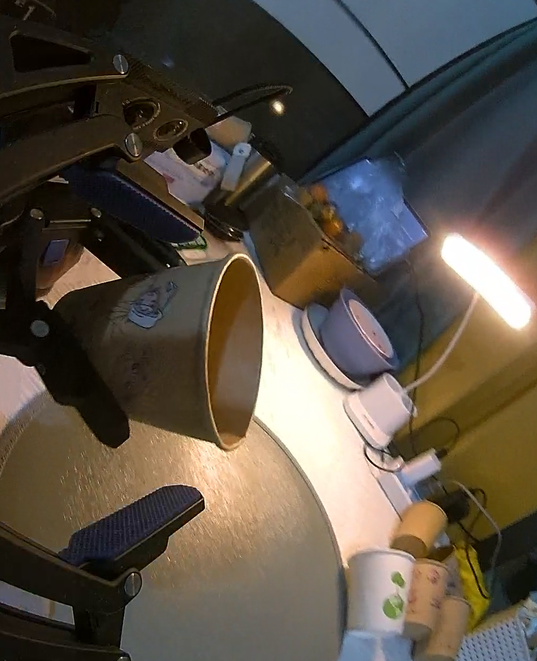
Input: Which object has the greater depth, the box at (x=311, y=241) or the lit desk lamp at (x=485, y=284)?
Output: The box.
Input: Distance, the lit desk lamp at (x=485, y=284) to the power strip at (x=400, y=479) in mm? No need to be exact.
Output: ~310 mm.
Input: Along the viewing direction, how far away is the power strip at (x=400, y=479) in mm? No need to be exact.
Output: ~427 mm.
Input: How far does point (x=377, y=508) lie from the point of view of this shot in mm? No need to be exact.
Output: ~387 mm.
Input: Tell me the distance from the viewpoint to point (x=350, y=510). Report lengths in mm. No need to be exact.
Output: ~346 mm.
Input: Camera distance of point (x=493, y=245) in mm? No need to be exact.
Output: ~471 mm.
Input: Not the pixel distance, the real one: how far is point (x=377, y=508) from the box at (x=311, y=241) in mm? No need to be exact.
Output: ~430 mm.
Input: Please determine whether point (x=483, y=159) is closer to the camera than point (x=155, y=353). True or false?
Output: False.
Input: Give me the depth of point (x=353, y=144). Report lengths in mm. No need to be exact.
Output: ~643 mm.
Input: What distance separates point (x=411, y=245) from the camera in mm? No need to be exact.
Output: ~626 mm.
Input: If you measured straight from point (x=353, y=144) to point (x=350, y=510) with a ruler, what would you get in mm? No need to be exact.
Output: ~717 mm.
